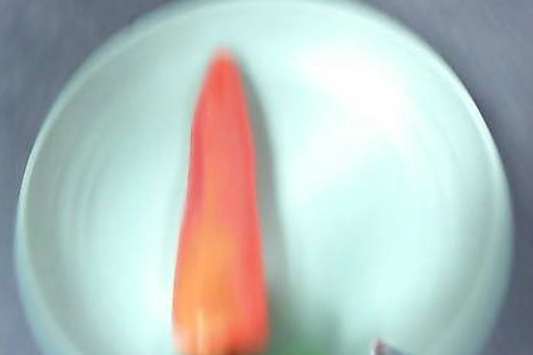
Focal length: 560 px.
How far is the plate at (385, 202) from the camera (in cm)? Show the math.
True span ≈ 21.2 cm
Edge pixels: (23, 180), (508, 272)
Span in the image = √((508 - 23)² + (272 - 180)²) = 494 px
Distance from the camera = focal length × true span / span in the image = 560 × 21.2 / 494 = 24.0 cm
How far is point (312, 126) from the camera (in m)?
0.251
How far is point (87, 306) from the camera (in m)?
0.262
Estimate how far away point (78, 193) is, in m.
0.271
